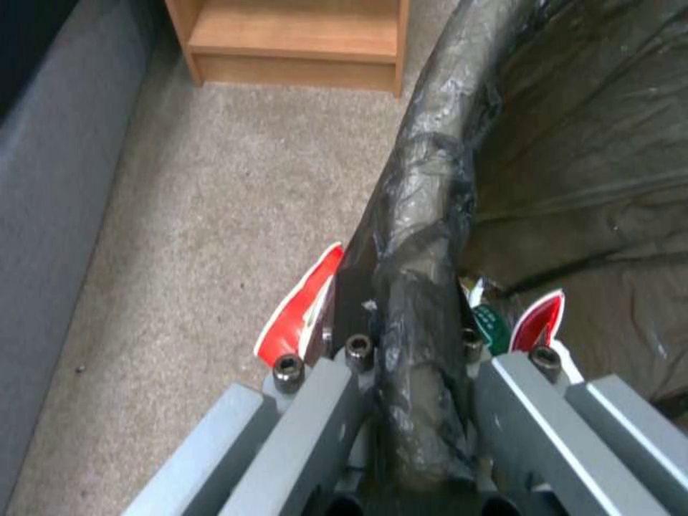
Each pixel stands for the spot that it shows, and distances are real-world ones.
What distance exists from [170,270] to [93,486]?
22.4 cm

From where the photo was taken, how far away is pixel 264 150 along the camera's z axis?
0.610m

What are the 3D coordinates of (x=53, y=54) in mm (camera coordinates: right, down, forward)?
(-361, -194, 430)

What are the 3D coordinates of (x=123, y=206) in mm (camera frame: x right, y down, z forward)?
(-359, -69, 567)

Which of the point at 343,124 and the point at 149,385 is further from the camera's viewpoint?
the point at 343,124

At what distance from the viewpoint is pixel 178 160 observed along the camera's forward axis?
60.3 centimetres

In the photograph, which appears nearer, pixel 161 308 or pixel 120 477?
pixel 120 477

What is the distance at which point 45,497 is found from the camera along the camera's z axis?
1.351ft

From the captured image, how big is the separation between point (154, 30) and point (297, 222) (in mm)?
447

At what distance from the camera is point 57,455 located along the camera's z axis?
429 millimetres

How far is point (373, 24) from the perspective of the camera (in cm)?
62.8

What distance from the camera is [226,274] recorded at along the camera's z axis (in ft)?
1.706

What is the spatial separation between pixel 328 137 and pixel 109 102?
0.355 m

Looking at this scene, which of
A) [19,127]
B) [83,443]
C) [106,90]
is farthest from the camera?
[106,90]

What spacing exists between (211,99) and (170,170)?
5.35 inches

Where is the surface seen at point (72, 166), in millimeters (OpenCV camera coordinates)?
(-371, -98, 474)

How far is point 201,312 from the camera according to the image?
0.498 meters

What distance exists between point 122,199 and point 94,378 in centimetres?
22.4

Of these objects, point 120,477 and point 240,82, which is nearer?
point 120,477

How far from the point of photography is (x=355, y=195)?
569 mm

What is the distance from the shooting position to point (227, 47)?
61.2cm

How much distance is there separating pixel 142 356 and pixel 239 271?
0.154m

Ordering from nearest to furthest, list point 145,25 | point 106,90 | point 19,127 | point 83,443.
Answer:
point 19,127 → point 83,443 → point 106,90 → point 145,25
